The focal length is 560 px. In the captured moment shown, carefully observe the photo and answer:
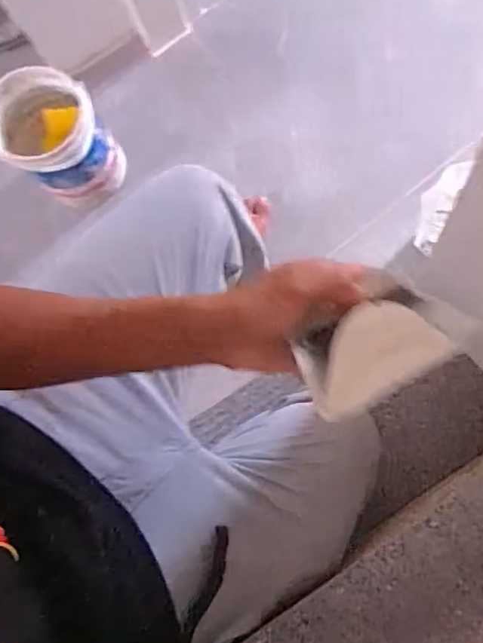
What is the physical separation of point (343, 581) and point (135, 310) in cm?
32.1

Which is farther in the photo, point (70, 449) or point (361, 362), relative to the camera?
point (70, 449)

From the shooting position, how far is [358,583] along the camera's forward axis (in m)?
0.503

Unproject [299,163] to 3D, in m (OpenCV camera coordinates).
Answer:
(0.127, -0.333, 1.197)

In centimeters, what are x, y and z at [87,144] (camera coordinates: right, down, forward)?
(-25.8, -30.4, 103.6)

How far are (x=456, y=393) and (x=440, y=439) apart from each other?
0.069m

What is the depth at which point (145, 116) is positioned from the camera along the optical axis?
1.237 meters

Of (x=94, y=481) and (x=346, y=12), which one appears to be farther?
(x=346, y=12)

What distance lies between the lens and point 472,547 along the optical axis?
49.3 centimetres

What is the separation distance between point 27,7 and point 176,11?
0.304 m

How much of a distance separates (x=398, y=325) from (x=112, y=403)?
1.030 ft

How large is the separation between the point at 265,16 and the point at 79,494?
43.75 inches

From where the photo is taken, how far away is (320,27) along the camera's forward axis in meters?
1.238

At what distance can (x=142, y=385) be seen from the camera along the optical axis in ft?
1.805

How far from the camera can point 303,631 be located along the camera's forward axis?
19.81 inches

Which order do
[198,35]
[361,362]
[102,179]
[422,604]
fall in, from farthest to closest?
1. [198,35]
2. [102,179]
3. [422,604]
4. [361,362]

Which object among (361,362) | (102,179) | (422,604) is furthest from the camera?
(102,179)

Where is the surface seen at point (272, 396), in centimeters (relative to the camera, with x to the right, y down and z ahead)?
(4.5, 10.6, 77.5)

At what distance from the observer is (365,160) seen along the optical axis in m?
1.191

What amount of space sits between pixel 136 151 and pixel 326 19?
0.501 meters

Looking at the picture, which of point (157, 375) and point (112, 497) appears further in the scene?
point (157, 375)

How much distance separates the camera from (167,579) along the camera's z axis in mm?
493

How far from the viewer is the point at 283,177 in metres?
1.211
